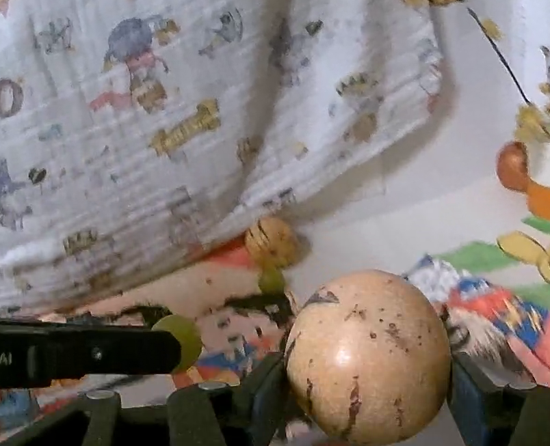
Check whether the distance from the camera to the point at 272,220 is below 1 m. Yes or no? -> Yes.
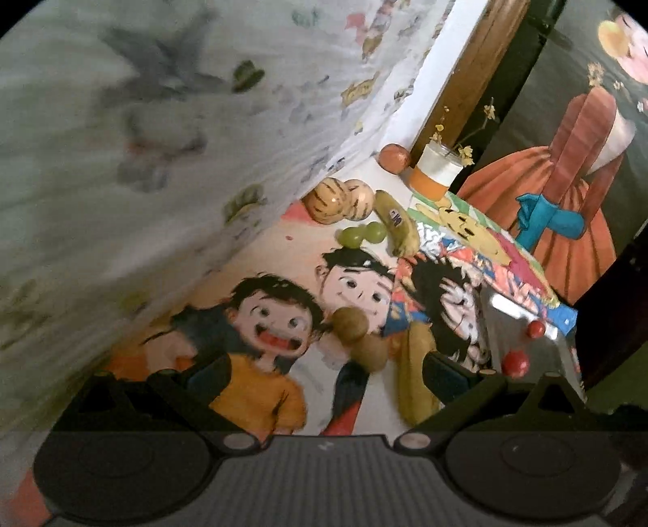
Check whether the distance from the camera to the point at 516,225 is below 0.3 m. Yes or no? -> No.
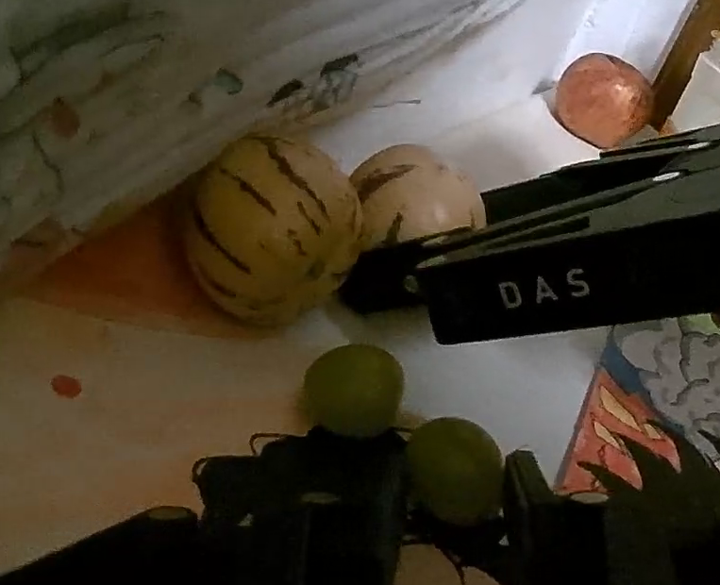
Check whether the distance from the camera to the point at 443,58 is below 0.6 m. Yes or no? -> Yes.
